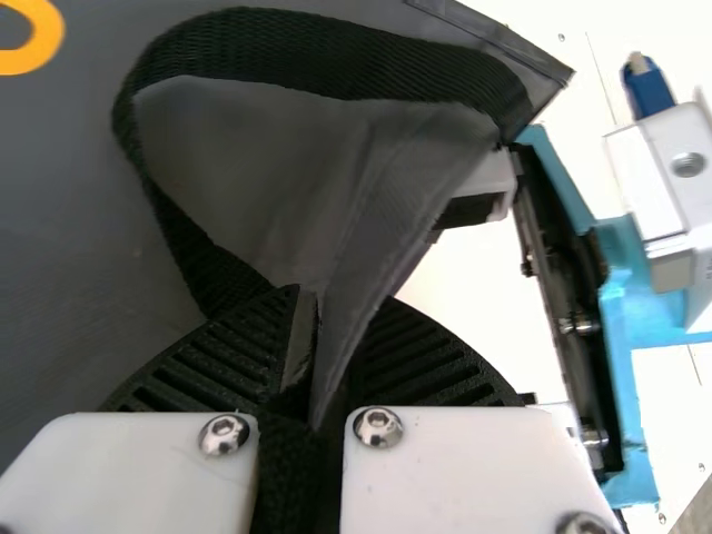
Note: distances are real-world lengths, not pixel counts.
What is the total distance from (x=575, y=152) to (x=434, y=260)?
0.329 meters

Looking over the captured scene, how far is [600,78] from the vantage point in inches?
26.95

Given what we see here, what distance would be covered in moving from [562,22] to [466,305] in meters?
0.493

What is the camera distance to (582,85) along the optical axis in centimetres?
64.9

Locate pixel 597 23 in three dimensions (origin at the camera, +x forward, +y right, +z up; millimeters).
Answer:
(674, 380, 371)

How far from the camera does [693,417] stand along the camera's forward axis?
626 millimetres

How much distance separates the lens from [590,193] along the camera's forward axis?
59.9 centimetres

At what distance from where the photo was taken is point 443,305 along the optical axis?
1.353ft

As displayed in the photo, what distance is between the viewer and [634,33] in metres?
0.642

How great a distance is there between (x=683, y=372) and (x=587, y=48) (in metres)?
0.518

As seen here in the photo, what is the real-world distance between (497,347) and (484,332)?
23 mm

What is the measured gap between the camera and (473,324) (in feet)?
1.404

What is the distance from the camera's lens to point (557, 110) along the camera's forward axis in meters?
0.598

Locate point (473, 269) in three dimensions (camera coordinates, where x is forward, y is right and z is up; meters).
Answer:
(0.444, 0.120, -0.010)

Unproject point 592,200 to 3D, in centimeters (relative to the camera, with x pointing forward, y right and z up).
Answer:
(59.9, 32.9, 8.3)

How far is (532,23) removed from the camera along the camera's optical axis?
0.604 m
